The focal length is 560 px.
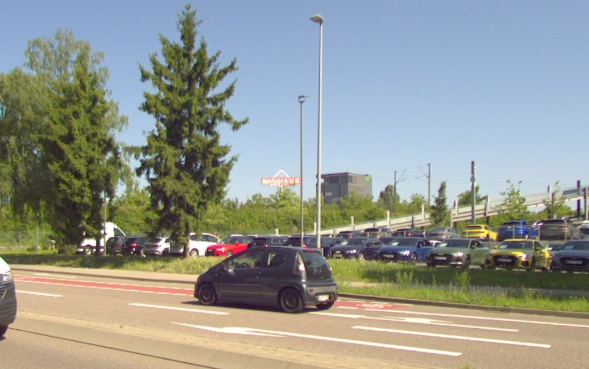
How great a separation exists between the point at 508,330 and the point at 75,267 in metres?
27.5

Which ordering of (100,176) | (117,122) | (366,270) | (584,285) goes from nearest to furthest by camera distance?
(366,270)
(584,285)
(100,176)
(117,122)

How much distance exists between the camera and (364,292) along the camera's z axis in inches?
466

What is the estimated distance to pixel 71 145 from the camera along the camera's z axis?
32.6 m

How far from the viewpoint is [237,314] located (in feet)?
38.3

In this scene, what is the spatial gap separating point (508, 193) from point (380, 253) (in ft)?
91.3

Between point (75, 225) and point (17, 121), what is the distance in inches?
349

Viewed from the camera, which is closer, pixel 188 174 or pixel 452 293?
pixel 452 293

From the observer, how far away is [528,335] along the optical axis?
30.9 feet

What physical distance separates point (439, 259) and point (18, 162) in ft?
95.0

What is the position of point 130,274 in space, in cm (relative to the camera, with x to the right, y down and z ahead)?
(-836, 444, 2791)

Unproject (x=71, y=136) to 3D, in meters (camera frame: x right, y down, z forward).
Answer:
(-13.32, -2.80, 32.73)

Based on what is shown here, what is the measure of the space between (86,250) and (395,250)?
80.7 feet

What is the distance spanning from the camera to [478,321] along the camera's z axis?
11.7 m

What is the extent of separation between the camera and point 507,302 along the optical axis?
1418 centimetres

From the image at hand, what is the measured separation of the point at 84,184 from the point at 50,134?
15.9 ft

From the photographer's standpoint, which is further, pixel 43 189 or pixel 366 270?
pixel 43 189

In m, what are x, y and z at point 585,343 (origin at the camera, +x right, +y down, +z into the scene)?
(4.33, 2.32, 8.80)

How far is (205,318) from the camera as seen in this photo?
10.7 m

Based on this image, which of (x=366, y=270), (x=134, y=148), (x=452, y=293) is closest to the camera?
(x=366, y=270)

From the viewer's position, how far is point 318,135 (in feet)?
74.6

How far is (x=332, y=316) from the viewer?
11.3 metres

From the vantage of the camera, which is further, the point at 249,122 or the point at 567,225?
the point at 567,225
